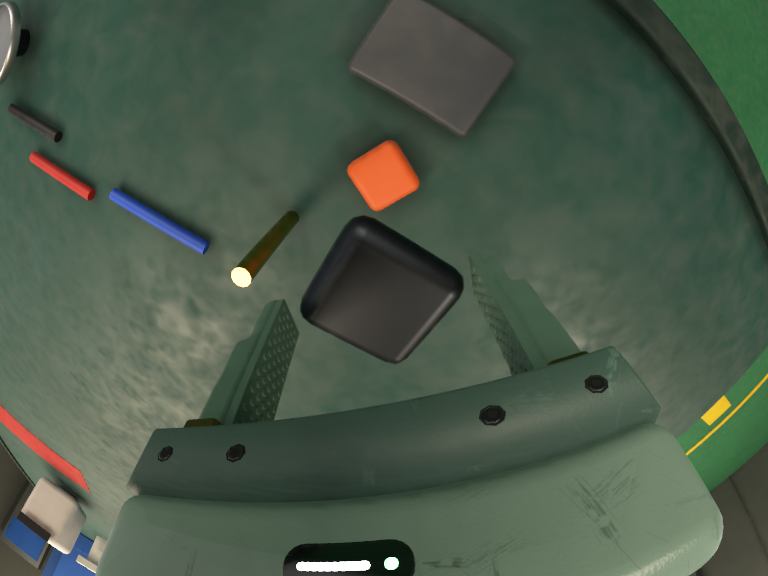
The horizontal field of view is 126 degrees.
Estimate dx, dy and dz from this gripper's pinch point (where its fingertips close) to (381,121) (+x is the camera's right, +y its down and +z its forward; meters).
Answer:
(0.000, -0.156, 0.141)

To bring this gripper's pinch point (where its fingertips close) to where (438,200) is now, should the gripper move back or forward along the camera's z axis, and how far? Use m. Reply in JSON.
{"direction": "forward", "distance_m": 0.176}

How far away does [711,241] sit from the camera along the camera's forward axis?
1.052 ft

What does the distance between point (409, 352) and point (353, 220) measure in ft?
0.22

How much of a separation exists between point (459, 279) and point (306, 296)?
0.07 metres

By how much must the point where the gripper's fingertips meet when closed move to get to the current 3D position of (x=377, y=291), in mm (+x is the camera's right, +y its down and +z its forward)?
(-1, -2, -12)

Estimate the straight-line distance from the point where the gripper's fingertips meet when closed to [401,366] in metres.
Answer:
0.30

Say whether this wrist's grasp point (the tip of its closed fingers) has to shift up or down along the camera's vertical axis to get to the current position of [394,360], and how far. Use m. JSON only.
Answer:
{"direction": "down", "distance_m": 0.030}

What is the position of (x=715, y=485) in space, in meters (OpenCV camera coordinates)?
(4.893, 2.915, 2.849)

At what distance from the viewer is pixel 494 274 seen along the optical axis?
0.407ft

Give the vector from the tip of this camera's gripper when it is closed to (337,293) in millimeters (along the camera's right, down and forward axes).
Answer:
(-17, -1, -10)

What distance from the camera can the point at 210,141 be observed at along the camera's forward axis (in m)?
0.30

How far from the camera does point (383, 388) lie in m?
0.46

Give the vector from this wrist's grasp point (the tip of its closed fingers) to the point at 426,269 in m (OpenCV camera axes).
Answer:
(0.019, -0.011, -0.016)

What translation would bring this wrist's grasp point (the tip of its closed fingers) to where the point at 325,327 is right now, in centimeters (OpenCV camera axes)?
(-2.4, 1.4, 0.0)

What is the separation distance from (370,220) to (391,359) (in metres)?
0.07

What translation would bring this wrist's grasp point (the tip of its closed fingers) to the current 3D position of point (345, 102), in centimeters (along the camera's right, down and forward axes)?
(-3.3, -17.3, 13.3)

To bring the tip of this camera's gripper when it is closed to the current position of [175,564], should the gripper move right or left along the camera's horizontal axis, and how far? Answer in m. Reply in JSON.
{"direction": "left", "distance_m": 0.033}

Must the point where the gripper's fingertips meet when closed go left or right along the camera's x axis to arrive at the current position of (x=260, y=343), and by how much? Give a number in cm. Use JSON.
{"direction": "left", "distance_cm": 4.3}

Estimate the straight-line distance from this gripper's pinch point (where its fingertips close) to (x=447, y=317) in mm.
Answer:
257
